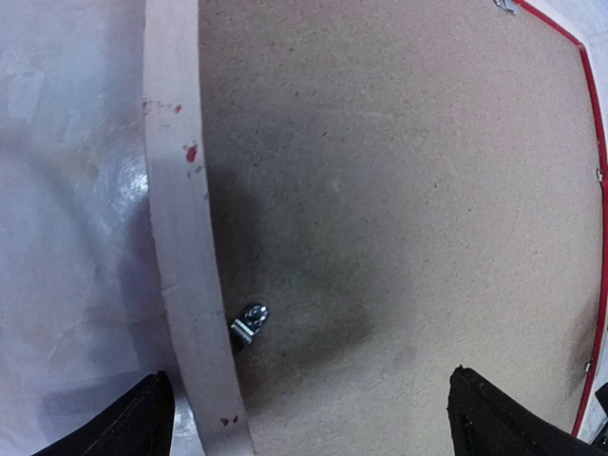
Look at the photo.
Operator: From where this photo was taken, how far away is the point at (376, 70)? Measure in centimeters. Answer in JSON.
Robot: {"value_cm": 11.1}
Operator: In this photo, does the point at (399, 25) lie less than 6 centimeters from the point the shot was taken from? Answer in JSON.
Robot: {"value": false}
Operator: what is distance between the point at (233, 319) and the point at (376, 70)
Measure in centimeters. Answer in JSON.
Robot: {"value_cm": 9.8}
